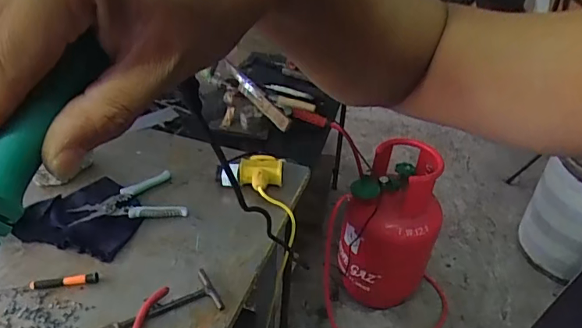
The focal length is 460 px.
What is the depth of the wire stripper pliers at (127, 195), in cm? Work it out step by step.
Edges: (68, 224), (188, 214)
Real size across the line of sight ≈ 21.7 cm
Size in pixels = sqrt((188 - 68)^2 + (224 - 214)^2) = 120 px
Distance from the camera = focal length * real size / size in pixels = 460 * 21.7 / 120 = 83.2 cm
